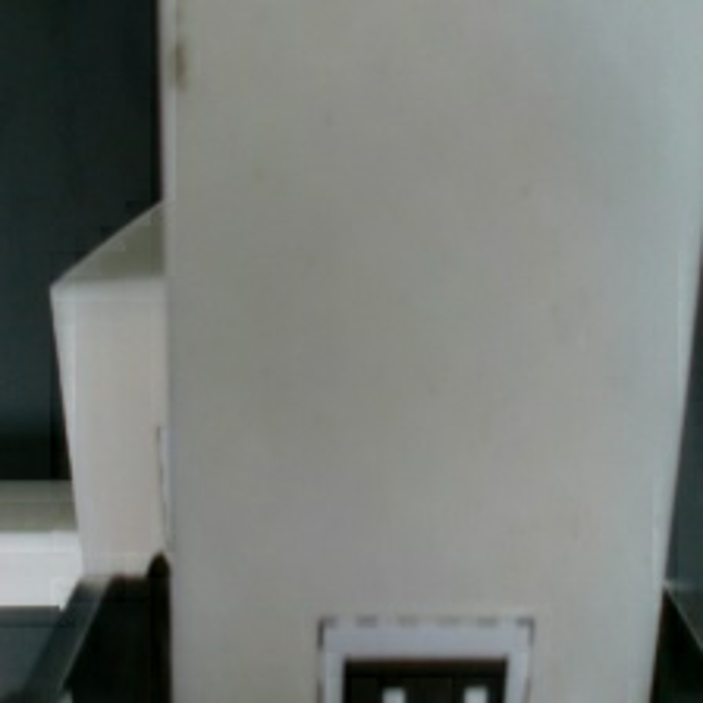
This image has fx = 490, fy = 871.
Query: Can you estimate how far pixel (105, 48) is from pixel (1, 312)? Answer in centimetres. Leave out the unit.
Result: 8.4
Query: Can you estimate how far pixel (86, 337) is from pixel (155, 541)? Answer in centimetres. Leave out the unit.
Result: 2.6
Query: Can you estimate how far pixel (105, 142) is from pixel (123, 67)? Answer in centimetres. Leave out the unit.
Result: 2.0
Query: Out of pixel (86, 337) and pixel (1, 312), which one is the farther away?
Result: pixel (1, 312)
Query: Compare the depth of pixel (155, 541) and pixel (105, 48). Which is farther?
Result: pixel (105, 48)
Query: distance from camera to pixel (105, 142)? Answer in centimetres. Leave out the unit.
Result: 21.6
Query: distance camera pixel (123, 67)
Answer in centimetres. Leave out the unit.
Result: 21.2
